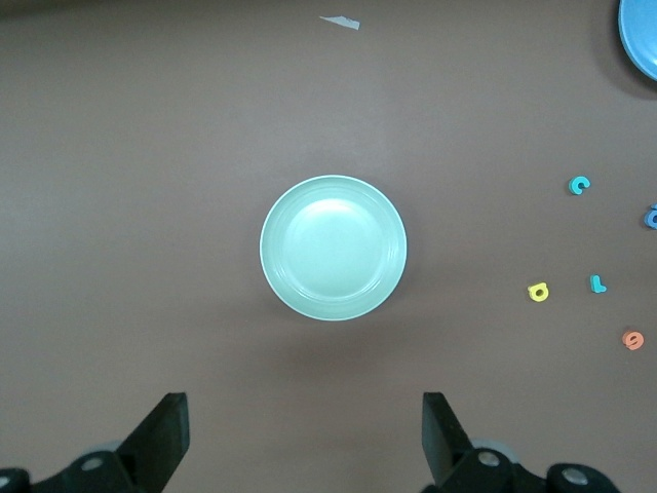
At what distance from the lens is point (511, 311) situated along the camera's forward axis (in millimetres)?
570

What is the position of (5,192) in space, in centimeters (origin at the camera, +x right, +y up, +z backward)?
(-45.5, 8.1, -55.0)

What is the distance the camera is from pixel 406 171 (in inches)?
21.63

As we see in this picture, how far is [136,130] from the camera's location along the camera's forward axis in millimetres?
542

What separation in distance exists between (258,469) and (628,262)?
61.9cm

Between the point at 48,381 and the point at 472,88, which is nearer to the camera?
the point at 472,88

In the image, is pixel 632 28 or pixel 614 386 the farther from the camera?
pixel 614 386

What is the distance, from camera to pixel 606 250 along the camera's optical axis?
561 mm

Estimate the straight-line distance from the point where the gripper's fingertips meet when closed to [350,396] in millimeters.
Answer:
444

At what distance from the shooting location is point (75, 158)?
54.6 cm

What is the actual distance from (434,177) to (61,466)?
69.2cm

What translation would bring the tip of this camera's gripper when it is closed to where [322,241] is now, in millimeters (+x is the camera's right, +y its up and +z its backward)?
(-2, 75, -387)

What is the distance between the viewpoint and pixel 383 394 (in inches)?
22.83

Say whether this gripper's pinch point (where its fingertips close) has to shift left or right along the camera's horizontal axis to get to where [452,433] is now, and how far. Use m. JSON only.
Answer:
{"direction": "right", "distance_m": 0.046}

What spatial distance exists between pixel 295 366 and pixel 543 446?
0.390m

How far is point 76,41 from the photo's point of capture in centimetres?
53.1

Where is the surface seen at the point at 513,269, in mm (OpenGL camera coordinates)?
(259, -26, -564)

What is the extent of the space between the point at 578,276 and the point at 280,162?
1.483ft

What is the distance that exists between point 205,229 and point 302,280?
0.153m

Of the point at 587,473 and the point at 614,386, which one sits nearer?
the point at 587,473

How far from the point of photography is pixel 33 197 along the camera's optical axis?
55.1 centimetres

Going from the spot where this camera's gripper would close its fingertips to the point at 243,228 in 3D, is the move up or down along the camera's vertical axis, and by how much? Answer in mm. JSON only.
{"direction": "up", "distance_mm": 94}

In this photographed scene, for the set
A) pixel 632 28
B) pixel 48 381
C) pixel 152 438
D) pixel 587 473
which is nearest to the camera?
pixel 587 473

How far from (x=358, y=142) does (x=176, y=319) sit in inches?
14.17

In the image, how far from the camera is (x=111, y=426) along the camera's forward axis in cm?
58.3

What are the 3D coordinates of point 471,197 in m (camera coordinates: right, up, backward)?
(0.195, 0.074, -0.553)

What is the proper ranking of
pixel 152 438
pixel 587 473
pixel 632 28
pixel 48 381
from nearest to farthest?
1. pixel 587 473
2. pixel 152 438
3. pixel 632 28
4. pixel 48 381
